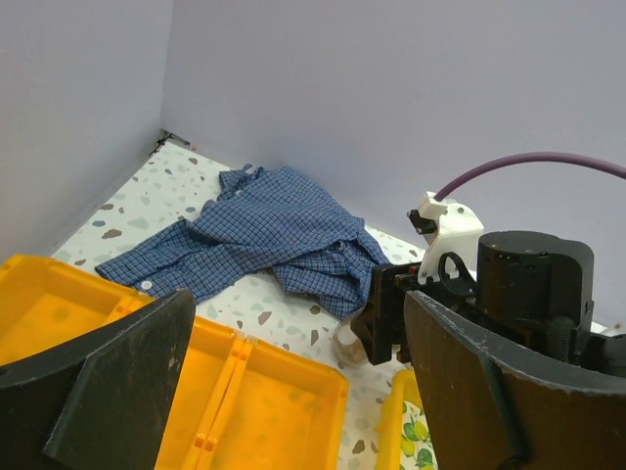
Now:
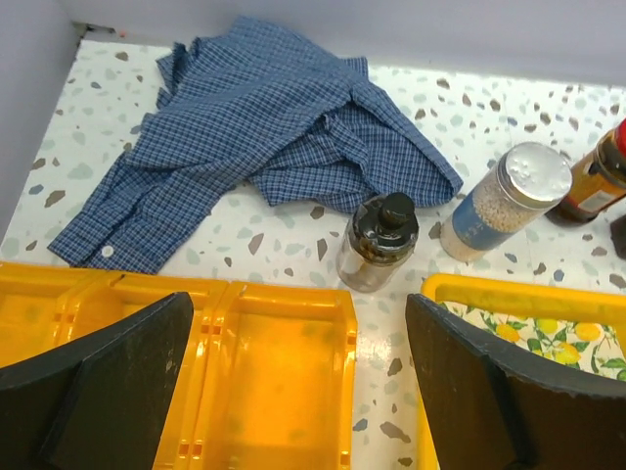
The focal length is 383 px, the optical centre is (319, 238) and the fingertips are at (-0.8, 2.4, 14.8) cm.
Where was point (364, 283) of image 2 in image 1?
[344, 370]
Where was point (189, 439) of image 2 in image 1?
[204, 435]
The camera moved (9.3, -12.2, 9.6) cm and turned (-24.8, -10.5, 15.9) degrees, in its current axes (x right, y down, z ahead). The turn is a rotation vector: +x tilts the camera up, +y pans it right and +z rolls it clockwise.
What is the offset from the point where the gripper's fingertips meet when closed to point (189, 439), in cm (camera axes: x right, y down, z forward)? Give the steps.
Match in image 1: (204, 435)
Lens distortion: small
Corrected for the turn = (204, 435) rotated by (24.8, 10.5, -15.9) degrees = (315, 264)
Disparity in y = 264 - 439 = -175 px
Pixels from centre = 264 - 238 = 26 px
Depth = (focal length * move down - pixels from centre * move ahead) / disparity = (383 * (-12.2) - 26 * 9.6) / (-175) = (-4672.6 - 249.6) / (-175) = -4922.2 / (-175) = 28.1 cm
Right of the camera ≈ -9.7 cm
Down from the camera ≈ 14.9 cm
From the fingertips = (right, down, depth) - fingertips = (-9.7, 14.9, 28.1) - (-0.8, 2.4, 14.8) = (-8.9, 12.5, 13.3) cm
Between the fingers? no
